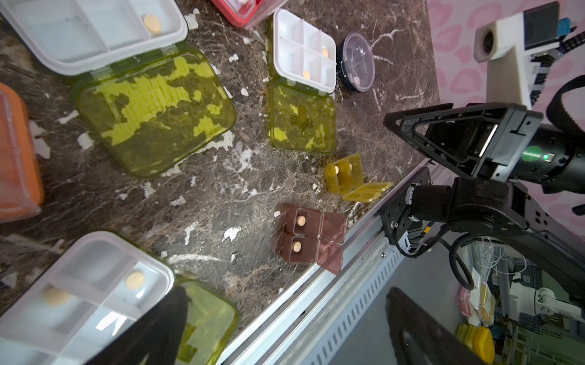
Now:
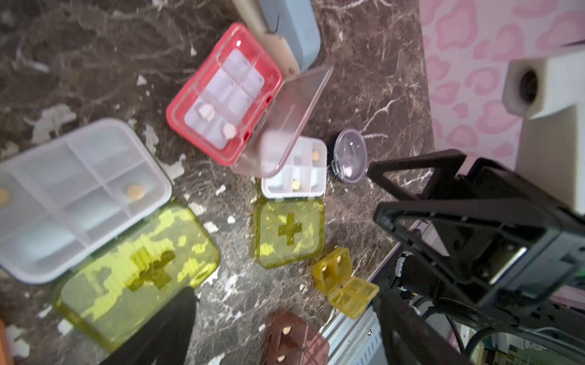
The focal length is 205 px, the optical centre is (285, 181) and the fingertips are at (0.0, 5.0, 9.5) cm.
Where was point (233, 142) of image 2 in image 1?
[246, 7]
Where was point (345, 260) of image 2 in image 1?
[356, 169]
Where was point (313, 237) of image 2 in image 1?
[325, 139]
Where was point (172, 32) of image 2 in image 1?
out of view
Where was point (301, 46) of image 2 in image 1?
out of view
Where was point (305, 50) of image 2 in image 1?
out of view
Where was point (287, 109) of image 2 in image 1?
out of view
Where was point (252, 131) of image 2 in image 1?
out of view
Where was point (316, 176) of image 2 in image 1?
[325, 75]
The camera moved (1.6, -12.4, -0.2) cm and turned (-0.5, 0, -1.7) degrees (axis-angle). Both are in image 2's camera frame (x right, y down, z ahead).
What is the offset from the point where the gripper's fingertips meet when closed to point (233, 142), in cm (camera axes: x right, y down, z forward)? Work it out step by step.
In image 1: (246, 7)
Lens distortion: small
With the camera's turn undone = (246, 7) rotated by (0.5, 0, 1.7) degrees = (251, 3)
Disparity in y = 3 - 142 = -139 px
Pixels from centre = 3 - 181 = -178 px
Depth = (focal length · move down - pixels from centre · move ahead) / disparity = (205 · (-12.4) - (-178) · (-0.2)) / (-139) = (-2542 - 35.6) / (-139) = -2577.6 / (-139) = 18.5 cm
Right of the camera ≈ -4.7 cm
Down from the camera ≈ -3.3 cm
Offset = (right, down, depth) - fingertips = (-4.7, -3.3, 18.5) - (0.0, 5.0, 9.5) = (-4.7, -8.3, 9.0) cm
Would the fingertips close on that exact spot? no
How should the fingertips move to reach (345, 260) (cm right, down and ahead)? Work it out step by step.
In image 1: (356, 169)
Lens distortion: small
With the camera's turn undone = (356, 169) rotated by (0.5, 0, 1.7) degrees = (356, 169)
Disparity in y = 169 - 260 = -91 px
Pixels from centre = 169 - 181 = -12 px
Depth = (focal length · move down - pixels from centre · move ahead) / disparity = (205 · (-12.4) - (-12) · (-0.2)) / (-91) = (-2542 - 2.4) / (-91) = -2544.4 / (-91) = 28.0 cm
Right of the camera ≈ 8.1 cm
Down from the camera ≈ 10.0 cm
Offset = (right, down, depth) - fingertips = (8.1, 10.0, 28.0) - (0.0, 5.0, 9.5) = (8.1, 5.0, 18.5) cm
Would the fingertips close on that exact spot? no
